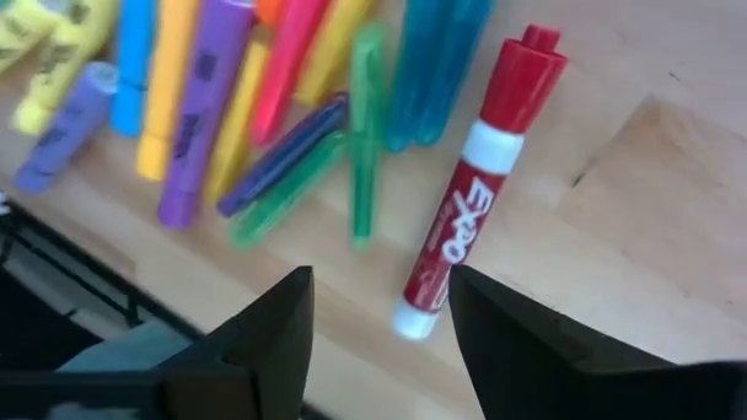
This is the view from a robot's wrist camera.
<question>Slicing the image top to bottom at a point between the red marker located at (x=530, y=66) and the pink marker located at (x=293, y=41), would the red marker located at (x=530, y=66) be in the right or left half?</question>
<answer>right</answer>
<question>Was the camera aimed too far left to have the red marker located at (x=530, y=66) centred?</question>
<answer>yes</answer>
